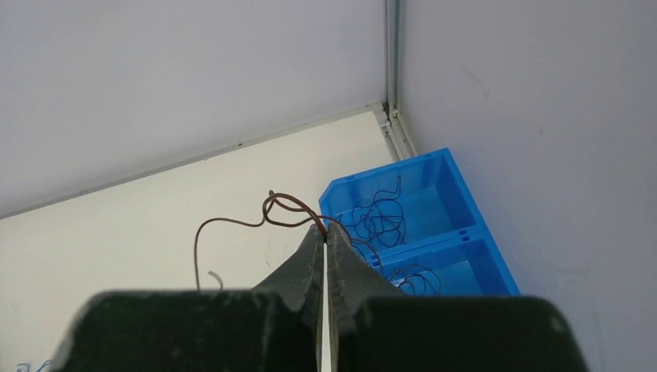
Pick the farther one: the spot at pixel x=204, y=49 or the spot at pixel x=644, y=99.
The spot at pixel x=204, y=49, I'd say.

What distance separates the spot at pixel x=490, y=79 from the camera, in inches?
The spot at pixel x=490, y=79 sits about 14.7 inches away.

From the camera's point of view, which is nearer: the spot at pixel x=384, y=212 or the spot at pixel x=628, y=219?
The spot at pixel x=628, y=219 is nearer the lens.

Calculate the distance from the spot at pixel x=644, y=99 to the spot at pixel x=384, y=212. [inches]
I get 17.9 inches.

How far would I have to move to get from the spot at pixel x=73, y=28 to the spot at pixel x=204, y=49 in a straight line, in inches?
Around 7.4 inches, point to point.

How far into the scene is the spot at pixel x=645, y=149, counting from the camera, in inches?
8.4 inches.

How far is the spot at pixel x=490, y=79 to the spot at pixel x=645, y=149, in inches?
Looks like 7.4 inches.

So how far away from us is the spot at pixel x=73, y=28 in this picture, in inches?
Estimated at 20.1 inches.

